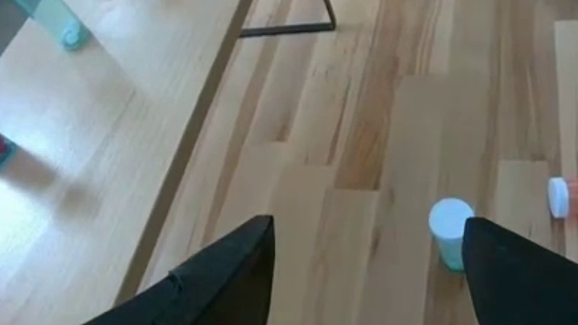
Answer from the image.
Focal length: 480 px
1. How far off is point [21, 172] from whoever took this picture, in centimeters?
29.5
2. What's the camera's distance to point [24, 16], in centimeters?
254.4
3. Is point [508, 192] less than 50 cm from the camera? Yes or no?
yes
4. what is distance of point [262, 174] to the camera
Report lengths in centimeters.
41.5
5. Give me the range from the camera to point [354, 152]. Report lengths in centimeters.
39.3
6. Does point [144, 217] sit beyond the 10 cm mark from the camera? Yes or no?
yes
